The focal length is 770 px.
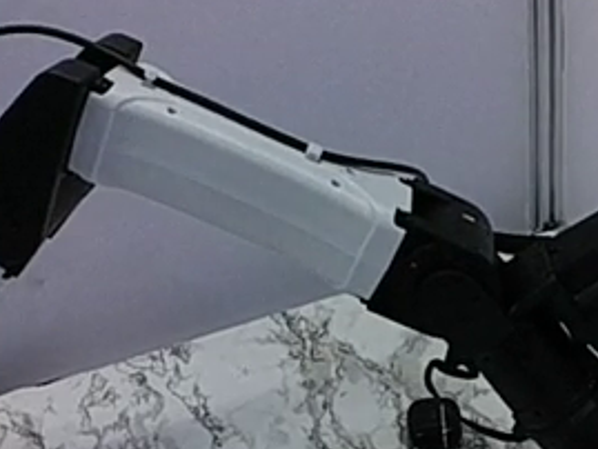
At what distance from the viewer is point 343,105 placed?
2.762 feet

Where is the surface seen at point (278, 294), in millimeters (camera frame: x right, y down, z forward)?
(-24, 81, 899)

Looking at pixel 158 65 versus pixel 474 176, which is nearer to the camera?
pixel 158 65

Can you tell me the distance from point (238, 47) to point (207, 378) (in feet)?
1.093

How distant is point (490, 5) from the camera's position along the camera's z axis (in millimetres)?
858

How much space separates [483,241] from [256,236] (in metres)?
0.124

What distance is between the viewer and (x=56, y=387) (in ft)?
2.462

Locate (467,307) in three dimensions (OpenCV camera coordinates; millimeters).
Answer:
(90, 44, 401)

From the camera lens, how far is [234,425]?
655 mm

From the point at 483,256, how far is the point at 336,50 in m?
0.473

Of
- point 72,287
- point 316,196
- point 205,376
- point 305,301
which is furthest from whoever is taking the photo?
point 305,301

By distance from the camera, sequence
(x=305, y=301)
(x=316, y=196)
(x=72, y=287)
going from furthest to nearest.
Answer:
(x=305, y=301)
(x=72, y=287)
(x=316, y=196)

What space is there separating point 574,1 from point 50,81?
66.2cm

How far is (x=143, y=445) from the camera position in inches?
25.47

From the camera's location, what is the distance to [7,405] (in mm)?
734

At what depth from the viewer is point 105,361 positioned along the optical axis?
846mm

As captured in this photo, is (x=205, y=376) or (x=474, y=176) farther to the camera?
(x=474, y=176)

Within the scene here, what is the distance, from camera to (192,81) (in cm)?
77.8

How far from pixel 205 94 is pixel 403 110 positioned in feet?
0.756

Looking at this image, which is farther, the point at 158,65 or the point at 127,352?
the point at 127,352

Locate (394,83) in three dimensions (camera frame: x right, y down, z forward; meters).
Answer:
(0.105, -0.160, 0.853)

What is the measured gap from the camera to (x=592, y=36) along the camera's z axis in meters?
0.811

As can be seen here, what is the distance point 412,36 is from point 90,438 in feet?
1.775
